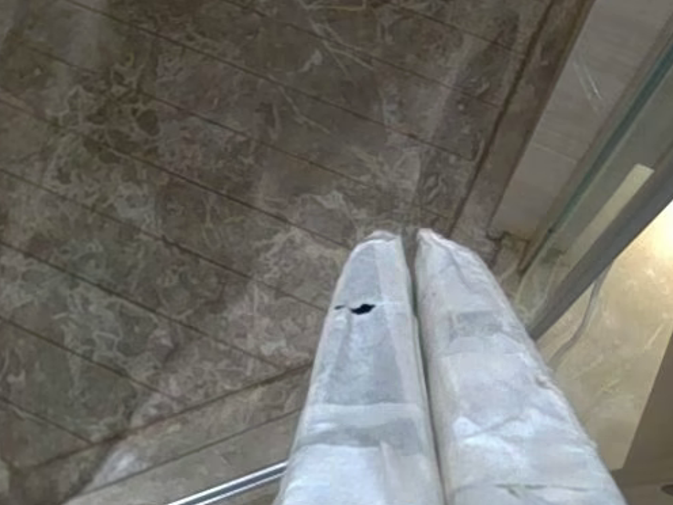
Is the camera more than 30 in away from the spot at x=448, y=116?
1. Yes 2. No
1
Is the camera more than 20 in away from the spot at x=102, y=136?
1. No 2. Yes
2
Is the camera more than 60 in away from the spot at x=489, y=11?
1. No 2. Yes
1
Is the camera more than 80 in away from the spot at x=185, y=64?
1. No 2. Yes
1
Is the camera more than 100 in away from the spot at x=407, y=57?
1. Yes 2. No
2
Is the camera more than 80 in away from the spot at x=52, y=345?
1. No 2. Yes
1
